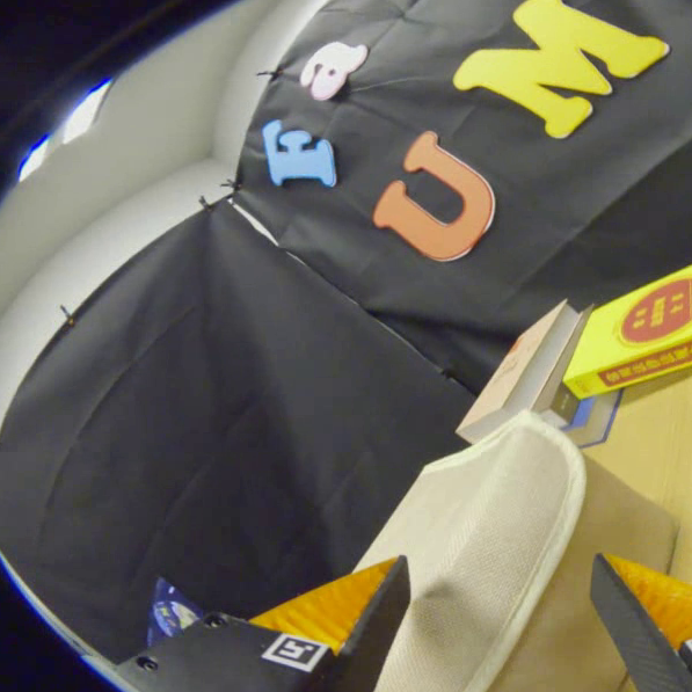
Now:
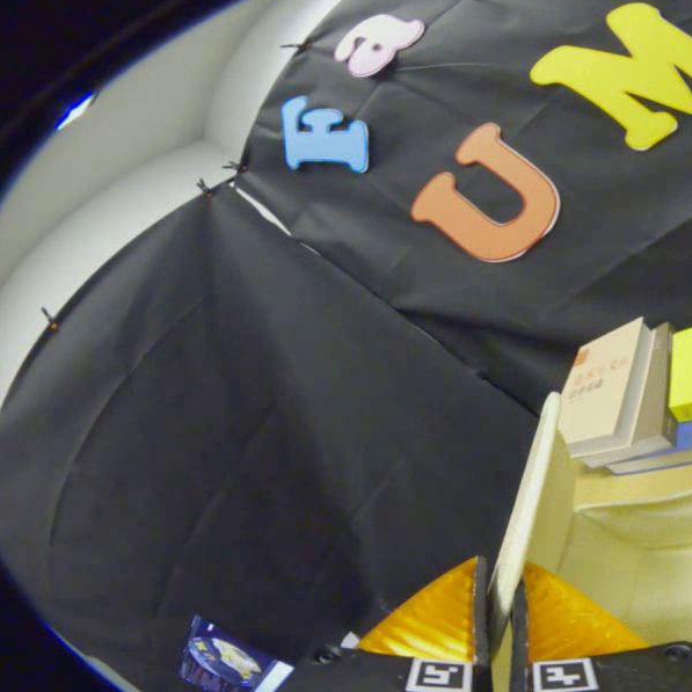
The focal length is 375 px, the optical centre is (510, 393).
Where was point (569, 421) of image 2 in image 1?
[481, 404]
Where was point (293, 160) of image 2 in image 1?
[277, 178]
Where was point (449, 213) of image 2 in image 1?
[403, 218]
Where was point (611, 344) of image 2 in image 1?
[538, 328]
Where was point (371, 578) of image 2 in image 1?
[336, 563]
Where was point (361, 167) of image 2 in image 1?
[330, 182]
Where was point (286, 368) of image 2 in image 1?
[269, 364]
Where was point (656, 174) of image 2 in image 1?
[580, 158]
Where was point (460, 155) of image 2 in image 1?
[407, 164]
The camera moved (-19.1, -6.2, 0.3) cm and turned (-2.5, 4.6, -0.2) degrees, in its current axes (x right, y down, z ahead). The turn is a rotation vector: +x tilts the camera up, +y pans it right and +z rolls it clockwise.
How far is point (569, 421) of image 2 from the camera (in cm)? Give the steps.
In image 1: (481, 404)
Lens distortion: small
Without the rotation = (481, 404) rotated by (2.5, -4.6, 0.2) degrees = (450, 387)
Shift in x = 450 − 569 = -119 px
Pixels from centre = 450 − 510 = -60 px
Depth = (focal length × move right − pixels from centre × move ahead) ÷ shift = (375 × (-19.1) − (-60) × 0.3) ÷ (-119) = (-7162.5 − (-18)) ÷ (-119) = -7144.5 ÷ (-119) = 60.0 cm
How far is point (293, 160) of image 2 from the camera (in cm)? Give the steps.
In image 1: (277, 178)
Lens distortion: too large to triangulate
Depth by eye ≈ 79.0 cm
